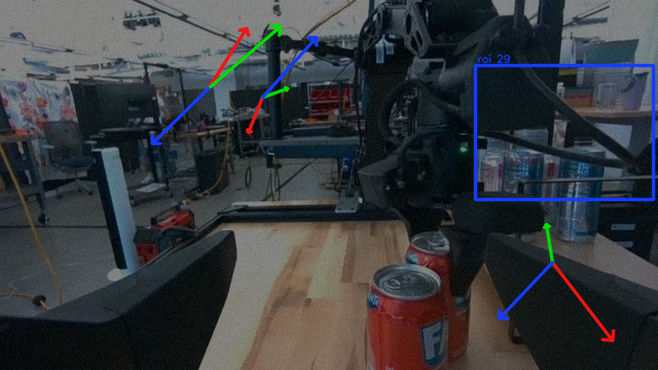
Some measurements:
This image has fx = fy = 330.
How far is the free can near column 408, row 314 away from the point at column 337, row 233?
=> Around 46.7 centimetres
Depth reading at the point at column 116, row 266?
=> Around 245.4 centimetres
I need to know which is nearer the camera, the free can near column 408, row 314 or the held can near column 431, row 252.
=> The free can
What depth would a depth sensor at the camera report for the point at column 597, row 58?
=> Around 247.1 centimetres
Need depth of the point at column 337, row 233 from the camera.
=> Around 70.7 centimetres
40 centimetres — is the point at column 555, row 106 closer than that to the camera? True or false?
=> True
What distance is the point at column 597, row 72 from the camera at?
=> Around 238.8 centimetres
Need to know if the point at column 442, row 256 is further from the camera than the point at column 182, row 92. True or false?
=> False
